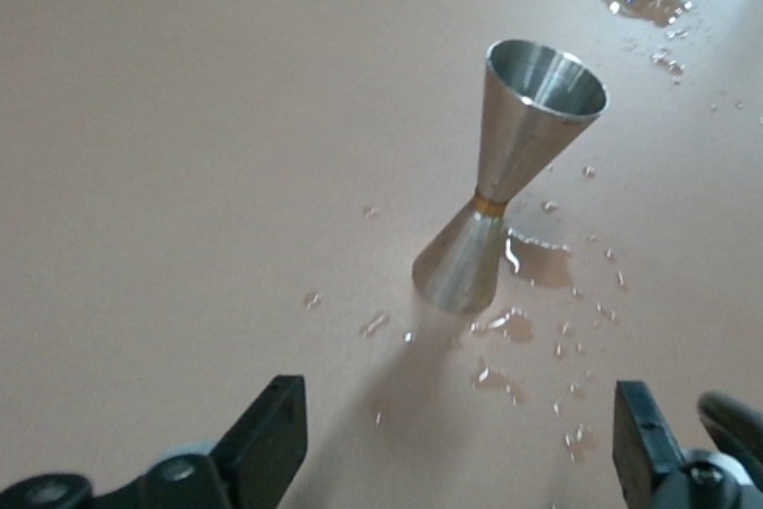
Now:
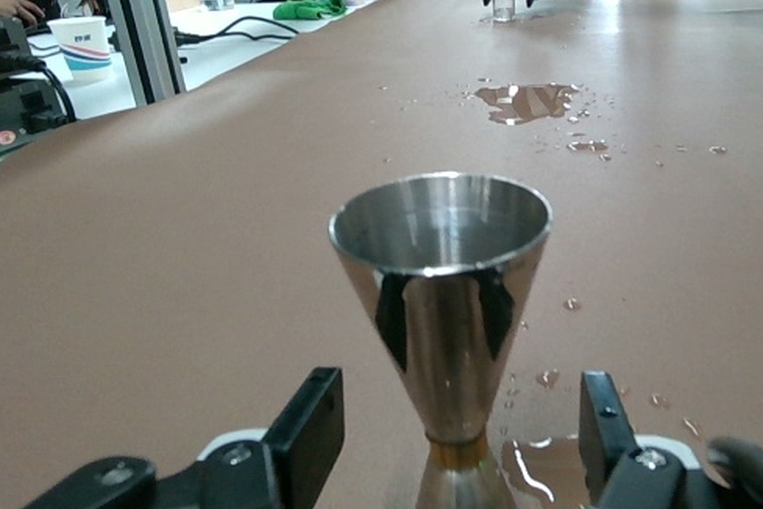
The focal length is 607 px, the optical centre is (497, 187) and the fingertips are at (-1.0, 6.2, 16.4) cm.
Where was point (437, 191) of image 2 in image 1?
[553, 60]
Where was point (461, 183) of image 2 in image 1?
[567, 63]
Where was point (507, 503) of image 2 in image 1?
[497, 250]
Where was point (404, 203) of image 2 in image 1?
[532, 57]
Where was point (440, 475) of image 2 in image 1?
[471, 212]
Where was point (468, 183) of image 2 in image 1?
[571, 65]
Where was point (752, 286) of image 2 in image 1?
[719, 226]
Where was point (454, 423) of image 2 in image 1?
[495, 188]
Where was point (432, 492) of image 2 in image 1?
[462, 219]
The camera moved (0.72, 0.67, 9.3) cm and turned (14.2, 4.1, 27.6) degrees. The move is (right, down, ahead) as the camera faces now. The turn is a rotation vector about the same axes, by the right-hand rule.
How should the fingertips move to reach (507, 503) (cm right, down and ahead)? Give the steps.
In image 1: (497, 250)
Lens distortion: small
With the camera's turn undone = (497, 250) rotated by (-14.2, -4.1, -27.6) degrees = (522, 406)
Parallax in y = 406 - 503 = -97 px
Pixels from centre = 406 - 187 = 219 px
Depth = (focal length · move down - pixels from centre · move ahead) / parallax = (607 · 0.67 - 219 · 9.3) / (-97) = (406.69 - 2036.7) / (-97) = -1630.01 / (-97) = 16.8 cm
Right of the camera = (x - centre x) · depth / focal length = (507 - 497) · 16.8 / 607 = 0.3 cm
Down from the camera = (y - centre y) · depth / focal length = (503 - 187) · 16.8 / 607 = 8.7 cm
Offset = (right, down, depth) - fingertips = (0.3, 8.7, 16.8) - (-1.0, 6.2, 16.4) = (1.3, 2.5, 0.4) cm
Between the fingers? no
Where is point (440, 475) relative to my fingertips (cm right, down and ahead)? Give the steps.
In image 1: (471, 212)
Lens distortion: small
With the camera's turn undone = (471, 212) rotated by (-14.2, -4.1, -27.6) degrees = (479, 383)
Parallax in y = 383 - 475 = -92 px
Pixels from centre = 383 - 187 = 196 px
Depth = (focal length · move down - pixels from centre · move ahead) / parallax = (607 · 0.67 - 196 · 9.3) / (-92) = (406.69 - 1822.8) / (-92) = -1416.11 / (-92) = 15.4 cm
Right of the camera = (x - centre x) · depth / focal length = (440 - 497) · 15.4 / 607 = -1.4 cm
Down from the camera = (y - centre y) · depth / focal length = (475 - 187) · 15.4 / 607 = 7.3 cm
Offset = (right, down, depth) - fingertips = (-1.4, 7.3, 15.4) - (-1.0, 6.2, 16.4) = (-0.4, 1.1, -1.0) cm
Between the fingers? yes
